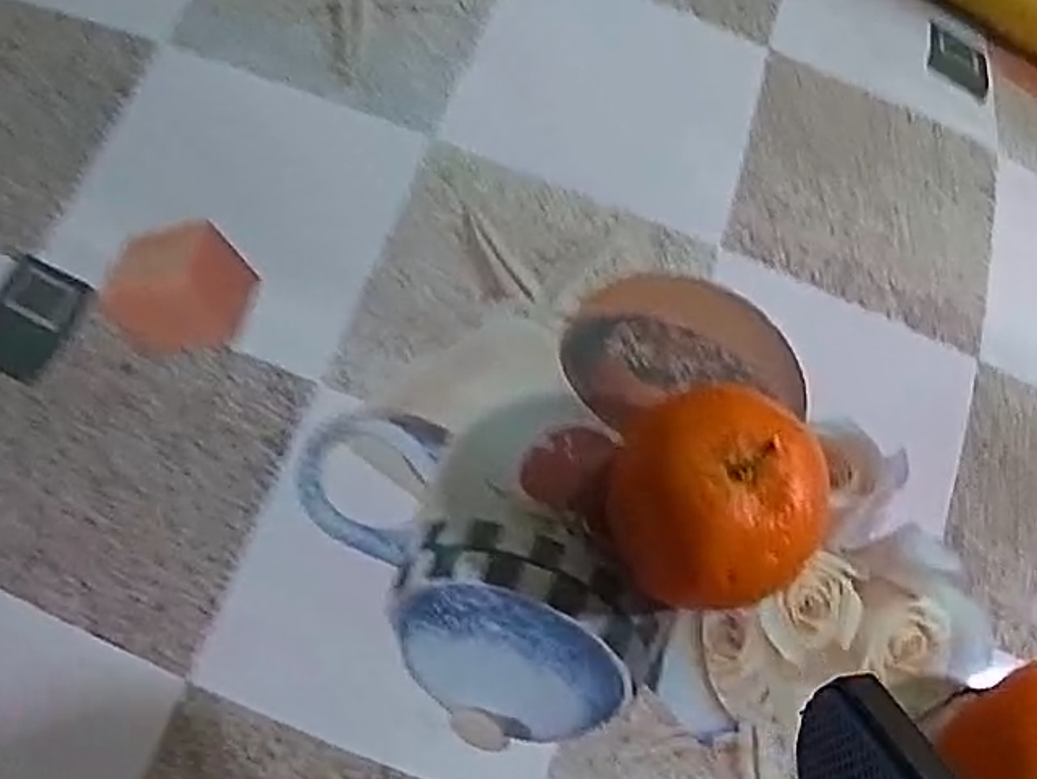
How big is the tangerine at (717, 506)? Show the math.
Actual size: about 3.8 cm
Opposite edges: (717, 383), (717, 608)
Size in pixels = 608 - 383 = 225 px
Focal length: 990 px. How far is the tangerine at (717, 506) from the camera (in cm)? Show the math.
Depth = focal length * actual size / size in pixels = 990 * 3.8 / 225 = 16.7 cm
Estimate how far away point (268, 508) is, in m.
0.182
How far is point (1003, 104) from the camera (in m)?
0.223
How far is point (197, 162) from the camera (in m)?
0.207
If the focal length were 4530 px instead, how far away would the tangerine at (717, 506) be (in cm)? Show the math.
Depth = focal length * actual size / size in pixels = 4530 * 3.8 / 225 = 76.5 cm
